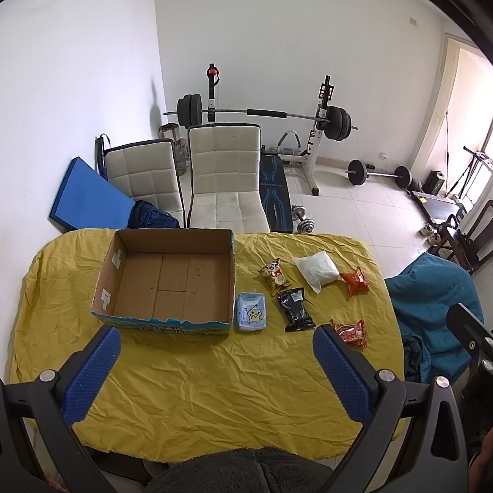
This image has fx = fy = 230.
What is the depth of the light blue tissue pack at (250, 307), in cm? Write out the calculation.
Physical size ≈ 10.3 cm
Opposite edges: (250, 292), (250, 332)
Size in the image = 332 - 292 = 40 px
Distance from the camera = focal length * physical size / size in the image = 230 * 10.3 / 40 = 59.2 cm
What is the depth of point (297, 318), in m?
0.569
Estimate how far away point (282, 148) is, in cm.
214.4
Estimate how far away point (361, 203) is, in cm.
195.6
